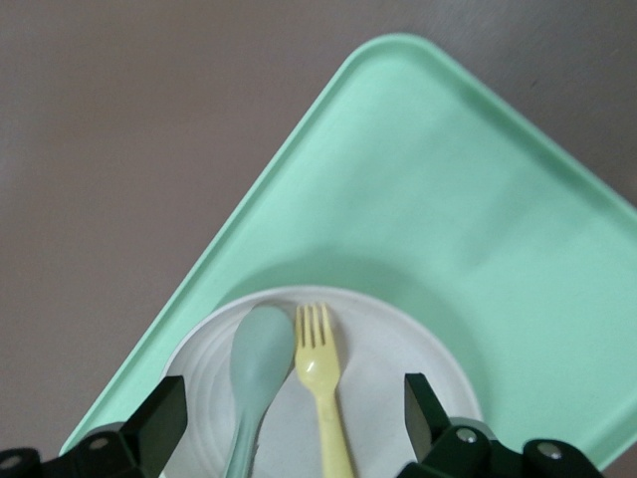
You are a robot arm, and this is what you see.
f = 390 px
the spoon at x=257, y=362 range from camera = 21.9cm
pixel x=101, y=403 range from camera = 26.7cm
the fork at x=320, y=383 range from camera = 23.4cm
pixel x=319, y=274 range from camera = 23.7cm
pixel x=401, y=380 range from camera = 24.0cm
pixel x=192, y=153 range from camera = 23.9cm
